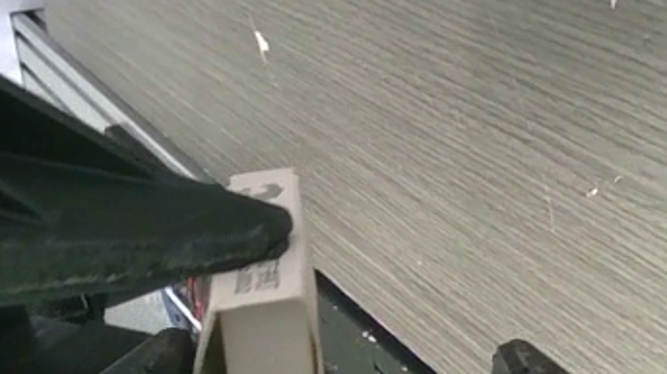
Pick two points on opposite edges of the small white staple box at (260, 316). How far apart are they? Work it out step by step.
Real size ≈ 1.7 cm
Edges: (204, 316), (317, 316)
Size in pixels = 317 − 204 = 113 px
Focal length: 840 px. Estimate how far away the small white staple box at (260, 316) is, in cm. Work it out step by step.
Depth = focal length × real size ÷ size in pixels = 840 × 1.7 ÷ 113 = 12.6 cm
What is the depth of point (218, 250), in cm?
13.6
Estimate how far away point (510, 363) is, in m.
0.128
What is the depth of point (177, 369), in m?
0.129
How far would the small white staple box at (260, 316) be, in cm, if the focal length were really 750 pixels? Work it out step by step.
Depth = focal length × real size ÷ size in pixels = 750 × 1.7 ÷ 113 = 11.3 cm
